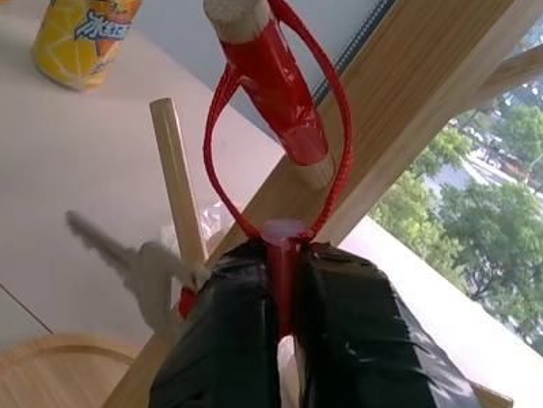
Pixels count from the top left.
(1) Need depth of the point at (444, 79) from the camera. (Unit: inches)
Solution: about 5.3in
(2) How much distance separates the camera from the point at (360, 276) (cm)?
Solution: about 8.1cm
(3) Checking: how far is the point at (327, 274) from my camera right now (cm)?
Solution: about 8.1cm
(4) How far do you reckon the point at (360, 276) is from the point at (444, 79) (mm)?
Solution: about 74mm
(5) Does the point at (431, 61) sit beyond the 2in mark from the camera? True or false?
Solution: true
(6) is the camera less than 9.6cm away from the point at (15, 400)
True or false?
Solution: false
